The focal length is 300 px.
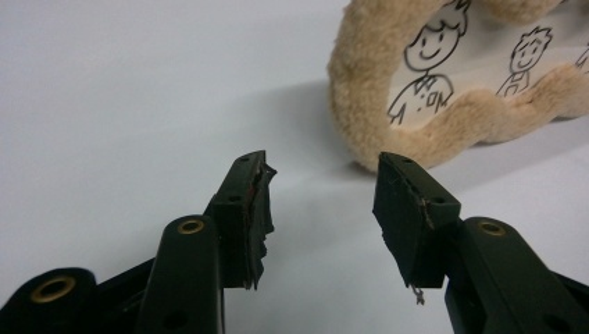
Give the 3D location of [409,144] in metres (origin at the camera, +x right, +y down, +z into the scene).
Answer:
(0.069, -0.014, 0.182)

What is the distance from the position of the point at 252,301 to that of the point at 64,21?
0.299m

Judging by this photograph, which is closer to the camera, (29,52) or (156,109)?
(156,109)

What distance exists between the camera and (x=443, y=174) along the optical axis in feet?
0.673

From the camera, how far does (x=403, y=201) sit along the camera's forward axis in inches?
3.32

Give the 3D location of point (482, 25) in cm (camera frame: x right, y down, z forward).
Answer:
(10.3, -7.8, 16.4)

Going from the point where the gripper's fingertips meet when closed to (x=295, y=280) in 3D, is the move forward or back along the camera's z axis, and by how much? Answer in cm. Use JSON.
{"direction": "forward", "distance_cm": 4.2}

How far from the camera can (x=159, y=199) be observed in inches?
6.91

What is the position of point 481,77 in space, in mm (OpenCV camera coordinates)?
(117, -56, 188)

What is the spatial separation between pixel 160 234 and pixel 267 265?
0.199ft

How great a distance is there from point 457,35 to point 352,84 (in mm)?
71

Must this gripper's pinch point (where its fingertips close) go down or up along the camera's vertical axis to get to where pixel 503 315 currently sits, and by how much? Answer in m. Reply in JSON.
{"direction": "down", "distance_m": 0.018}

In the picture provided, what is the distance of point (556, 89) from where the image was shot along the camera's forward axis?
21.2 cm

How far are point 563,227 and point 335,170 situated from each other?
0.482 feet

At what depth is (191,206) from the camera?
17.5 centimetres

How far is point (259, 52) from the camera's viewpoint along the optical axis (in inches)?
10.60

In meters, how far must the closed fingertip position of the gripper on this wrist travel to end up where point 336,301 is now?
0.072

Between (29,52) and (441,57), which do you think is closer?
(441,57)

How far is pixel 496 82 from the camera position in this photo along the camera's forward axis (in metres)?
0.196

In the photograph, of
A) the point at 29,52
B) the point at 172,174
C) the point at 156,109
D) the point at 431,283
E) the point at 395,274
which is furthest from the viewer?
the point at 29,52

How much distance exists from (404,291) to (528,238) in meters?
0.090

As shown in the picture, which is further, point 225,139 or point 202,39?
point 202,39

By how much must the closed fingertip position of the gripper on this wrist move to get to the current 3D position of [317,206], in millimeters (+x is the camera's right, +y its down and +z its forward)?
(4, 16, 69)

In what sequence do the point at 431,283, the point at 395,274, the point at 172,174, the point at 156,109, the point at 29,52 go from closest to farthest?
the point at 431,283 → the point at 395,274 → the point at 172,174 → the point at 156,109 → the point at 29,52

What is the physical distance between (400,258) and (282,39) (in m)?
0.250

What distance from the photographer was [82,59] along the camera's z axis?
243mm

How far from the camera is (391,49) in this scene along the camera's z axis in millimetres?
135
